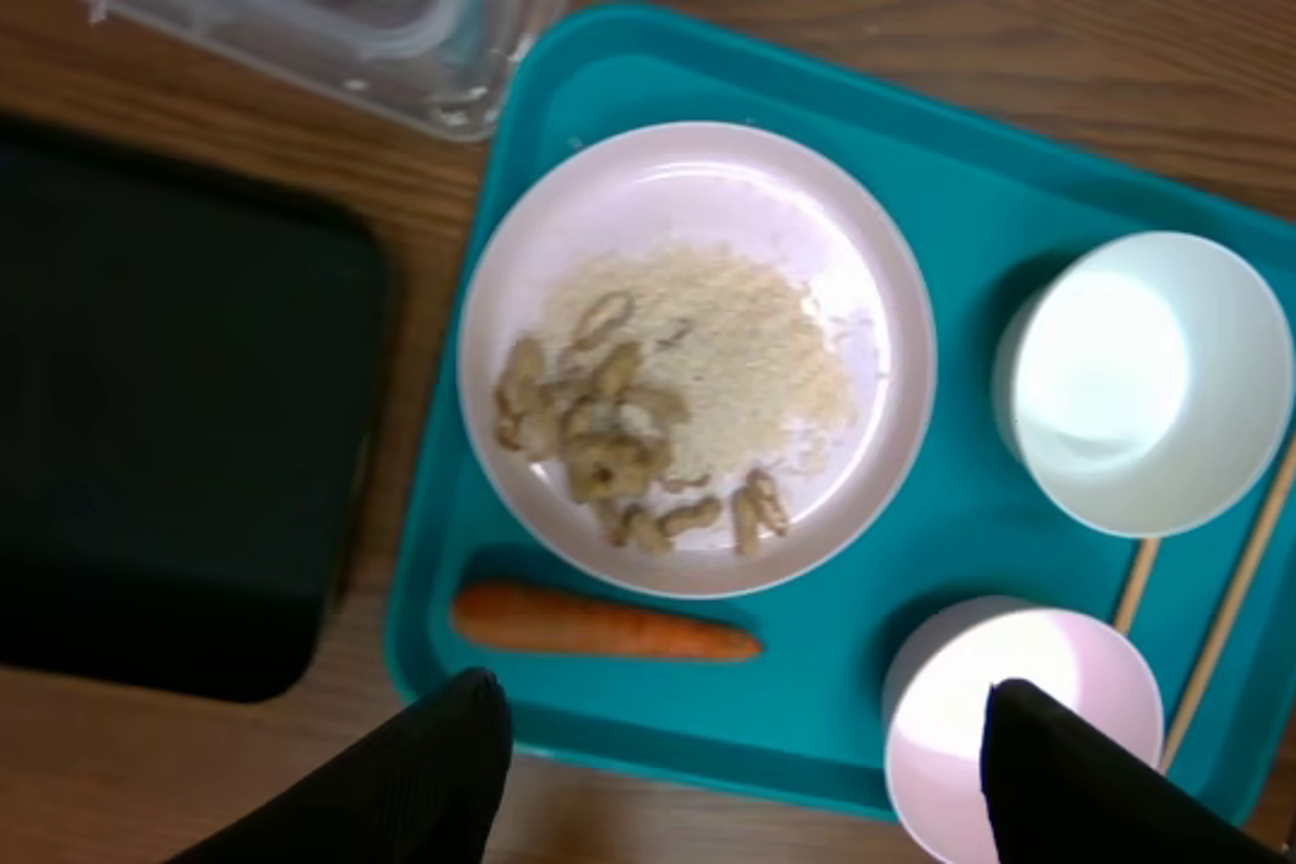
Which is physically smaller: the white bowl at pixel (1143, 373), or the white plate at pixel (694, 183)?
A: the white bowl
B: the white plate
A: the white bowl

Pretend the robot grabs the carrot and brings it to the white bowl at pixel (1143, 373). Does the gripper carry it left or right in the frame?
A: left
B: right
B: right

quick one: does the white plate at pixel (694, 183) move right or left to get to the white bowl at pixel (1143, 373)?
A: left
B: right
B: right

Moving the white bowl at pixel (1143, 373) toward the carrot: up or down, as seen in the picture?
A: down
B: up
A: down

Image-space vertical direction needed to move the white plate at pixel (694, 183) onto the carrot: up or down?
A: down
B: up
A: down

